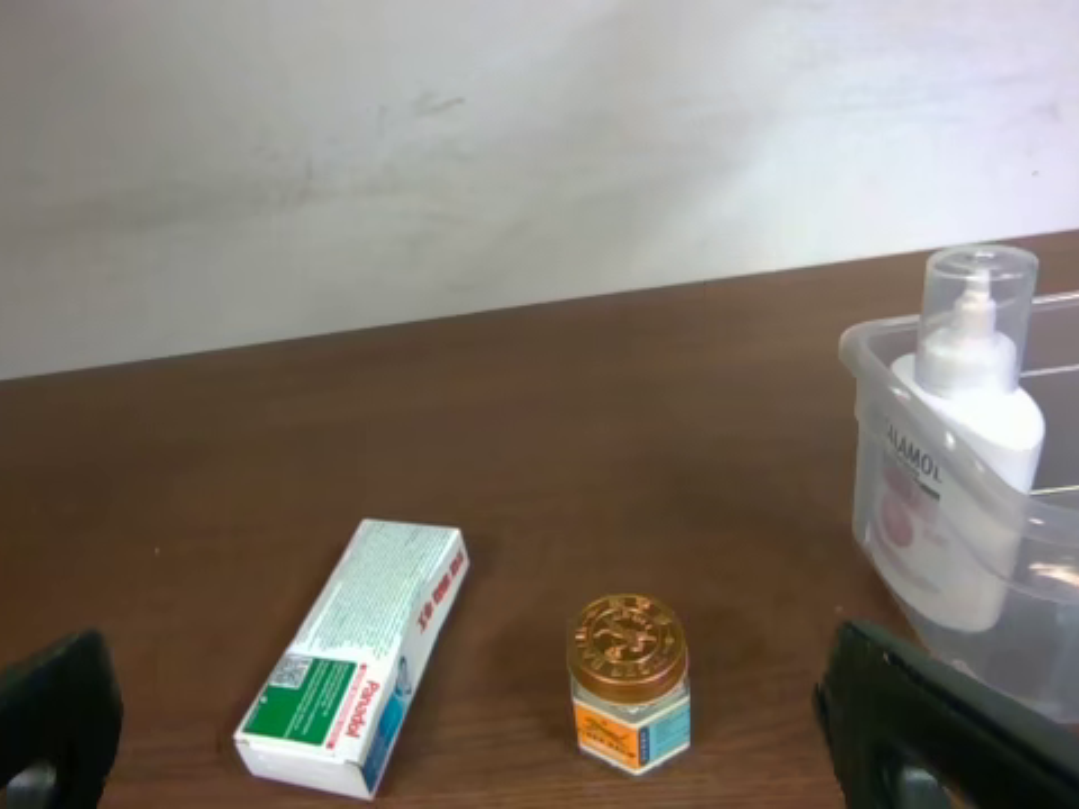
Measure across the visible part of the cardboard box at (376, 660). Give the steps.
True span ~ 5.2 cm
Edge pixels: (300, 629), (420, 678)
Span in pixels = sqrt((420 - 300)**2 + (678 - 629)**2) = 130 px
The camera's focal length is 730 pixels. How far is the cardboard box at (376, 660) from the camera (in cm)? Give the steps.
Distance from the camera = focal length * true span / span in pixels = 730 * 5.2 / 130 = 29.2 cm
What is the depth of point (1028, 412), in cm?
24.3
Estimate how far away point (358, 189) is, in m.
0.580
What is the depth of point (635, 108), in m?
0.547
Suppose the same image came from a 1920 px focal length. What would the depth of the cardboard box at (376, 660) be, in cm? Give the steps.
Distance from the camera = focal length * true span / span in pixels = 1920 * 5.2 / 130 = 76.8 cm
